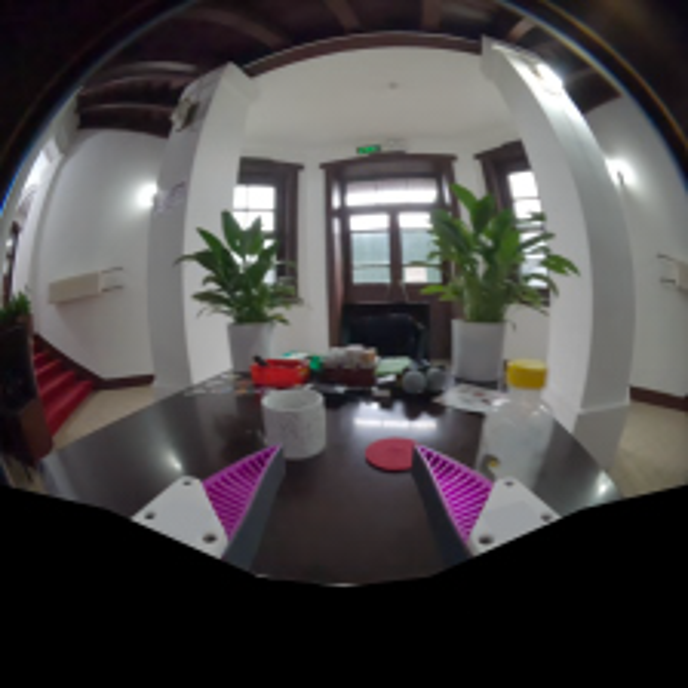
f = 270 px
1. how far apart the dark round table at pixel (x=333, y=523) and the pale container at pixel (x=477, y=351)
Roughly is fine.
57 centimetres
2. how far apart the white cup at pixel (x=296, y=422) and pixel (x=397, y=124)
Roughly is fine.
363 centimetres
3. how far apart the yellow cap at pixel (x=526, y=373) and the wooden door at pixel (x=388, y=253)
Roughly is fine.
359 centimetres
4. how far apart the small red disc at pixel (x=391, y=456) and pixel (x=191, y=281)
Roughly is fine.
141 centimetres
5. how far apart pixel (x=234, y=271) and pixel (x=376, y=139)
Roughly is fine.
347 centimetres
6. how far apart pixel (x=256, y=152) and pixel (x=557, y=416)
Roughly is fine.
424 centimetres
